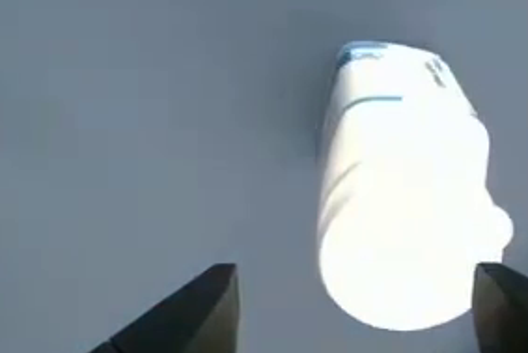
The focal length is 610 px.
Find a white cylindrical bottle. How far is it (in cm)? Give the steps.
Pixel: (402, 206)
Opposite edges: (321, 181), (488, 193)
Span in pixels = √((488 - 321)² + (193 - 181)²) = 167 px
Actual span ≈ 3.7 cm
Distance from the camera = focal length × actual span / span in pixels = 610 × 3.7 / 167 = 13.5 cm
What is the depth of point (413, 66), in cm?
17.3
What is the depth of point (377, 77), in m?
0.163
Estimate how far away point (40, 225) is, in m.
0.231
